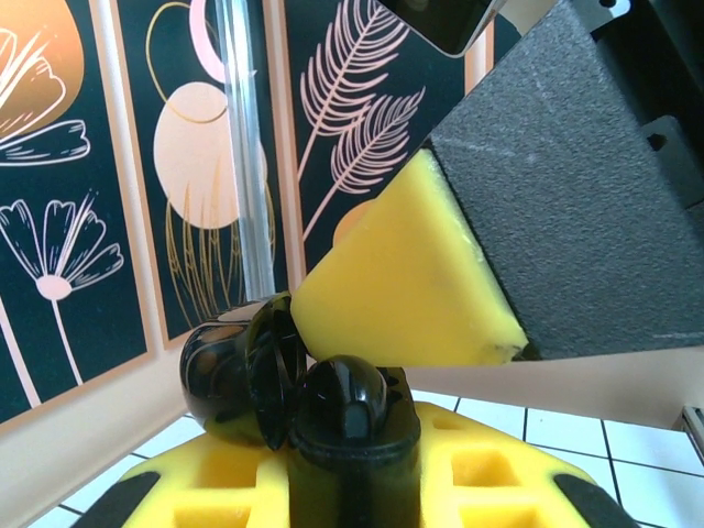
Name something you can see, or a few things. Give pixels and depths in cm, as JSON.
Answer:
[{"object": "black charging case", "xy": [350, 410], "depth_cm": 6.3}]

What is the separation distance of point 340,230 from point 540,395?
17.55 inches

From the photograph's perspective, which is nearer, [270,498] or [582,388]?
[270,498]

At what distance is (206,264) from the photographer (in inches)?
30.40

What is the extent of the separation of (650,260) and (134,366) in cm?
69.8

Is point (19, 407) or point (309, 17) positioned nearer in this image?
point (19, 407)

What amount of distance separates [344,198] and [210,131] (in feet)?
0.870

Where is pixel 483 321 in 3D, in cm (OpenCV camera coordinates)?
(1.9, 0.8, 6.3)

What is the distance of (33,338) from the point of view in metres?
0.510

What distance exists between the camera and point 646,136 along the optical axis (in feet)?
0.239

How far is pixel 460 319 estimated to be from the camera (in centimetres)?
6.5

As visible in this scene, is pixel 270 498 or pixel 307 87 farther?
pixel 307 87

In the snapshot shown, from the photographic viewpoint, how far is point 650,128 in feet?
0.238

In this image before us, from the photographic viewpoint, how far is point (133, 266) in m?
0.634

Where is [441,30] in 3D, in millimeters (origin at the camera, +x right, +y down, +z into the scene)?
(27, -70, 128)

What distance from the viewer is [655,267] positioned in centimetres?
6.4

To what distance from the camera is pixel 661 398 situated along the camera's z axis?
0.647 m

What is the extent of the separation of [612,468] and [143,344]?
0.655 meters
